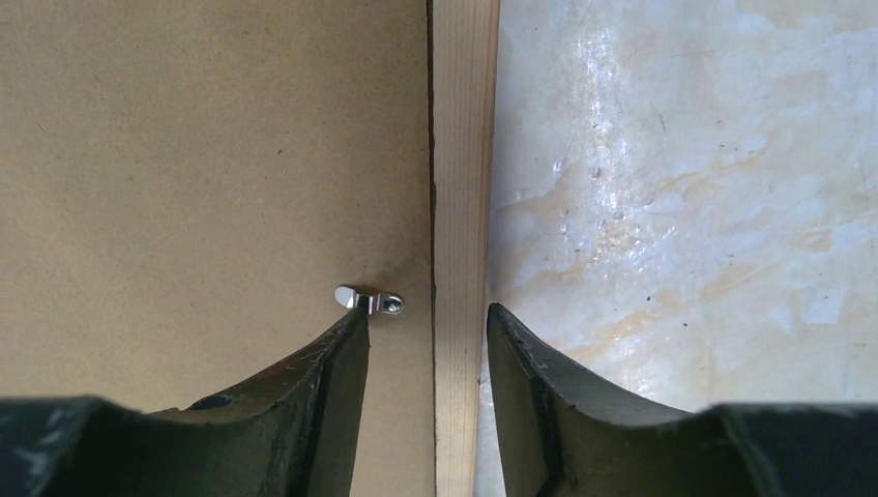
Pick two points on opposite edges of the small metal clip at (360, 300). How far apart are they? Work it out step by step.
Physical size ≈ 2.3 cm
Endpoints: (336, 296), (403, 307)
Size in the image = √((403 - 336)² + (307 - 296)²) = 68 px
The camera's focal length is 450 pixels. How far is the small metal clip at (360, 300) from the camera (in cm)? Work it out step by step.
Depth = focal length × physical size / size in the image = 450 × 2.3 / 68 = 15.2 cm
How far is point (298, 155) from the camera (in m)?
0.134
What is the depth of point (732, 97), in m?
0.122
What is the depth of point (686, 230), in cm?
14.0
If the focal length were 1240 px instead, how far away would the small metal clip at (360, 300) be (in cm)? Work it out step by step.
Depth = focal length × physical size / size in the image = 1240 × 2.3 / 68 = 41.9 cm
